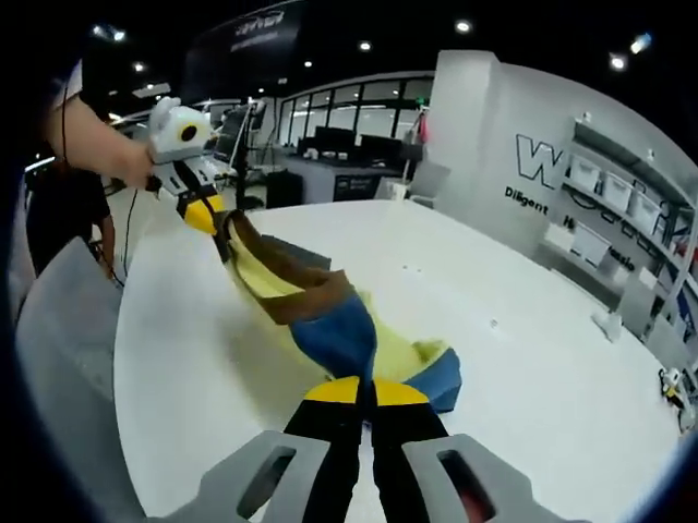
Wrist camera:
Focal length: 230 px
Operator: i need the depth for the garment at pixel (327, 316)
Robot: approximately 14.3 centimeters
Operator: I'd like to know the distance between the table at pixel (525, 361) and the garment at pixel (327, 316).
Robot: approximately 36.7 centimeters
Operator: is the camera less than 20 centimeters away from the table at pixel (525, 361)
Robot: no
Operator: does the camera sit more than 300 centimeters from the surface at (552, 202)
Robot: no
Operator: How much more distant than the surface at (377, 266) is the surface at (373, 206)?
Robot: approximately 42.0 centimeters
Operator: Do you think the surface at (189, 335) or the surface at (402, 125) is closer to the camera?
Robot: the surface at (189, 335)
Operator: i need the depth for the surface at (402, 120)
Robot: approximately 312.2 centimeters
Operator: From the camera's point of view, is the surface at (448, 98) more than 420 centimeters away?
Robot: no
